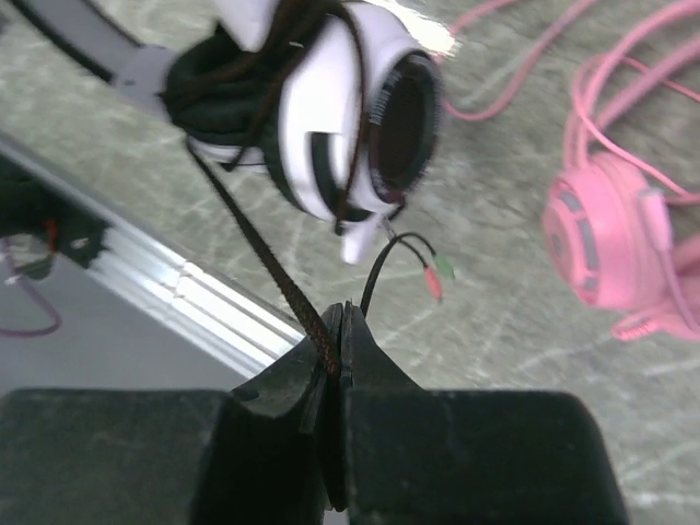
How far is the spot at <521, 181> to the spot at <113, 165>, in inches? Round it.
Around 16 in.
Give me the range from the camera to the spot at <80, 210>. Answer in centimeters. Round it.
About 47 cm.
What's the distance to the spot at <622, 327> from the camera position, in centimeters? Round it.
That's 28 cm.
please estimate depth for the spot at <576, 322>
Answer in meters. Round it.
Roughly 0.37 m.
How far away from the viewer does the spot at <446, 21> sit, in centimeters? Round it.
It's roughly 33 cm from the lens.
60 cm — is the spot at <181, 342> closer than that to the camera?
yes
